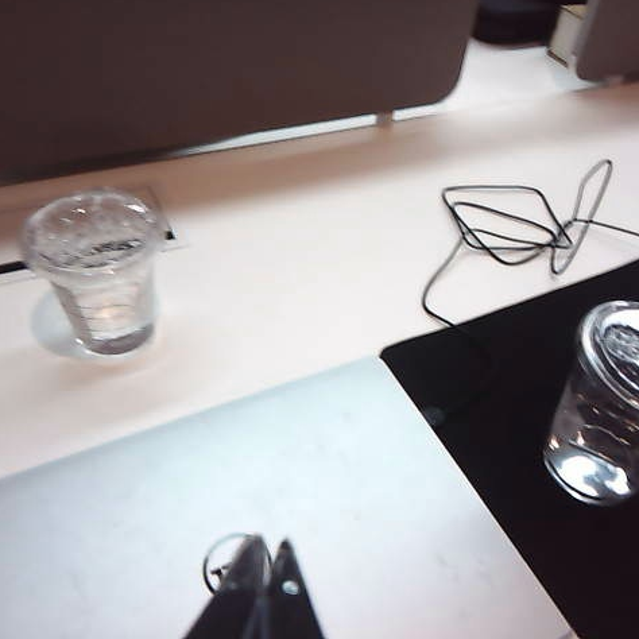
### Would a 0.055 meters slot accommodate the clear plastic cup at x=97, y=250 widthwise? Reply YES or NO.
NO

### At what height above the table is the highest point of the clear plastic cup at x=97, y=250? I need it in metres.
0.113 meters

